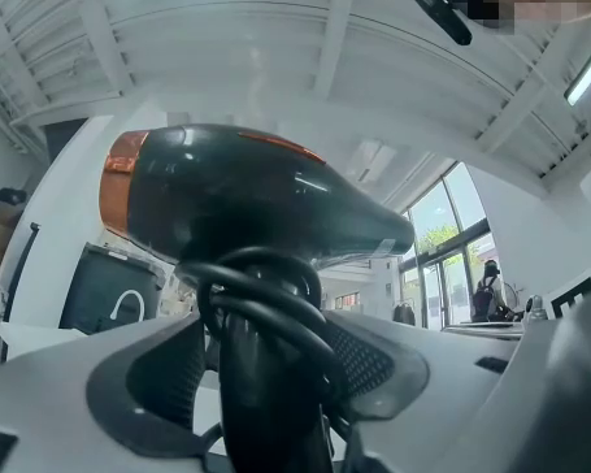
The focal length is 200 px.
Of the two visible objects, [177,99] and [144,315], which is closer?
[144,315]

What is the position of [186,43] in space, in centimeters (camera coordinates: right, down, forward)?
(-81.8, -152.5, 96.2)

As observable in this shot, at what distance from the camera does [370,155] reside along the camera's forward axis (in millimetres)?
5214

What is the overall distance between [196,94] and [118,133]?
687mm

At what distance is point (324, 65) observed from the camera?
109.4 cm

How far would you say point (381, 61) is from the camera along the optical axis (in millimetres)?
1126

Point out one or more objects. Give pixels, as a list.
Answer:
- cord (270,286)

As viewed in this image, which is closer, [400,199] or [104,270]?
[104,270]

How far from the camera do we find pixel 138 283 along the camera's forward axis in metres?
0.996

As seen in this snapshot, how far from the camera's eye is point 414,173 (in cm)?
513.4

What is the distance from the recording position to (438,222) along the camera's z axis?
15.917ft

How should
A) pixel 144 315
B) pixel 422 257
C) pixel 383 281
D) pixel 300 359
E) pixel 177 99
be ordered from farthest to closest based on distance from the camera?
1. pixel 383 281
2. pixel 422 257
3. pixel 177 99
4. pixel 144 315
5. pixel 300 359

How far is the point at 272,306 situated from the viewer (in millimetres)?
93

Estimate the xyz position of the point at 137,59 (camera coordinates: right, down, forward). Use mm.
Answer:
(-1367, -1570, 972)

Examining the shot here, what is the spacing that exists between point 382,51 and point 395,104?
492mm

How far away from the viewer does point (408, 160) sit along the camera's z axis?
500.4 centimetres

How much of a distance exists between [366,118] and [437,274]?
4.953 meters

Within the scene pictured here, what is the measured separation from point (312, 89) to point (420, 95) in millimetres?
955
